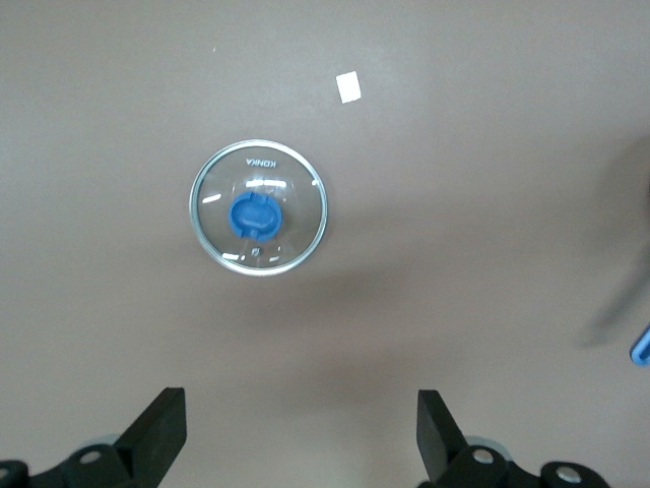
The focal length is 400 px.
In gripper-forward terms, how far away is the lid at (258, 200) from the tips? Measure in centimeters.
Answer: 30.3
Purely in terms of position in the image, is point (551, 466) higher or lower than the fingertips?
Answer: lower
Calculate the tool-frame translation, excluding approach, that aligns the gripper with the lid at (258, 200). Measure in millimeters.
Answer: 71 left; 91 up
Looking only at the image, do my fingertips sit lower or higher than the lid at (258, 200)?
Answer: lower
